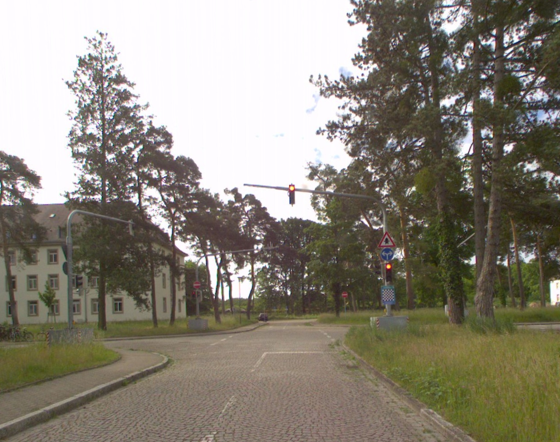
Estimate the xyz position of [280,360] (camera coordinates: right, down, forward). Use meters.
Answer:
(0.04, 4.25, 12.99)

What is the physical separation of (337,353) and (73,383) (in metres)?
9.15

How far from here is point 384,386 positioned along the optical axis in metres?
8.56

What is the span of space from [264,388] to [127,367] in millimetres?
5766

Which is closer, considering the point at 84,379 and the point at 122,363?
the point at 84,379

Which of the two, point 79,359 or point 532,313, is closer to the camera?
point 79,359

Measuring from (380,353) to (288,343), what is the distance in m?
9.55

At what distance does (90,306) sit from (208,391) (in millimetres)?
57911

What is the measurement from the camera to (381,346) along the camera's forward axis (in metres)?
12.8

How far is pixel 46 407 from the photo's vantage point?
708 cm

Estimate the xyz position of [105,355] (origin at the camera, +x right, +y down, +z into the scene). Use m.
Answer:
(-5.95, 4.54, 14.52)

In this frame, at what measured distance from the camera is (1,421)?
240 inches

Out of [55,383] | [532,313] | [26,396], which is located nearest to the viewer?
[26,396]

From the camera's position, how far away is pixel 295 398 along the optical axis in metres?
7.06

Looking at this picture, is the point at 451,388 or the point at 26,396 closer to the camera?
the point at 451,388

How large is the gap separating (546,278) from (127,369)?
83.9 metres

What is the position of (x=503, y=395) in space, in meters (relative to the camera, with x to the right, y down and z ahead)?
(2.71, 2.05, 4.86)

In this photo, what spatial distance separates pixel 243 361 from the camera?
42.7 feet

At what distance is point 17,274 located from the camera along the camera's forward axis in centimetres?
6097

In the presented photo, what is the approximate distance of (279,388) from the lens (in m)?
8.17

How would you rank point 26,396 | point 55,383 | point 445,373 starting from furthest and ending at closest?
point 55,383 → point 26,396 → point 445,373

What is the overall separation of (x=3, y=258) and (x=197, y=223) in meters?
25.5

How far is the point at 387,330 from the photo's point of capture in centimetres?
1833
